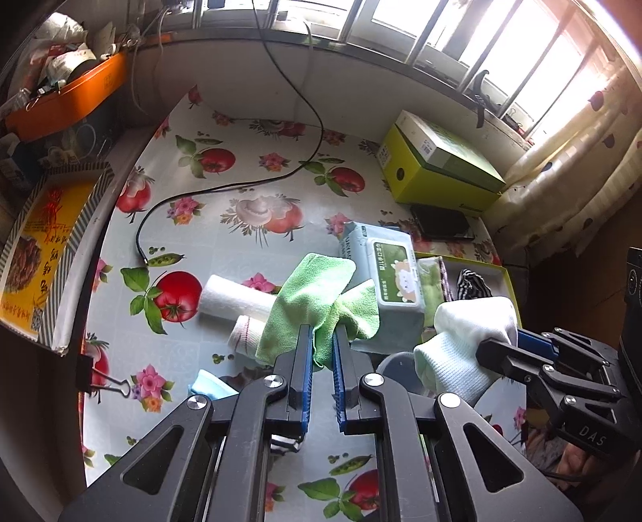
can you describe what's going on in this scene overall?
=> black robot arms with blue-tipped fingers reach over a table covered in a fruit and flower patterned cloth. there are cloths, a pack that looks like wipes, and some boxes on the table, with a black cable running across it. a window with bars and a pale curtain are in the background, and an orange bin full of stuff is off to the left.
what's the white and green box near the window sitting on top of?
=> a yellow-green box
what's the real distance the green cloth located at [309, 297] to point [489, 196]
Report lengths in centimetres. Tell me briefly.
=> The green cloth located at [309, 297] and point [489, 196] sit about 54.2 cm from each other.
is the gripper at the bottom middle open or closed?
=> it's partly open, with a small gap between the two fingers.
